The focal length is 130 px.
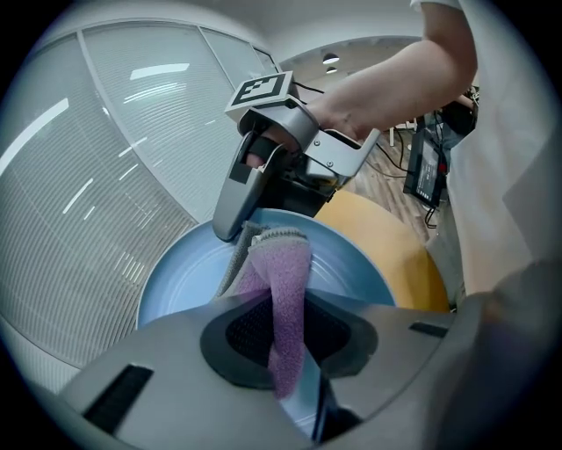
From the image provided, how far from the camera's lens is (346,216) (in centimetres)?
33.9

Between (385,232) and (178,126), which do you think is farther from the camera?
(178,126)

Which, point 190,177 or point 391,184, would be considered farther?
point 391,184

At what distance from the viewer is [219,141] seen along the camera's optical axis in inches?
33.44

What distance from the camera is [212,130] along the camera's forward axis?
0.780m

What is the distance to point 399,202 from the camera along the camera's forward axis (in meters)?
1.092

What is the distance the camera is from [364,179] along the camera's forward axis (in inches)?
59.10

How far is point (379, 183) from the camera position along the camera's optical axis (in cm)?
136.8

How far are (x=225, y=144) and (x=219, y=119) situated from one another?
214mm

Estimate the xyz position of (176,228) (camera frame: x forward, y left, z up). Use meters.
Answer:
(0.629, 0.600, -0.032)

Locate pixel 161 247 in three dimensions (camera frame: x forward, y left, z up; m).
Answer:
(0.543, 0.641, -0.127)

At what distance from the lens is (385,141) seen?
7.066ft

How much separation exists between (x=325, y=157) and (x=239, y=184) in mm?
83

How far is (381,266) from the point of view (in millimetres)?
227

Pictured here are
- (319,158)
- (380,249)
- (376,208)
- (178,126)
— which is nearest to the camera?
(319,158)

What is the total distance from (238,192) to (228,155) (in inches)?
40.66

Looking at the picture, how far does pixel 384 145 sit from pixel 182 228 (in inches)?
132.76

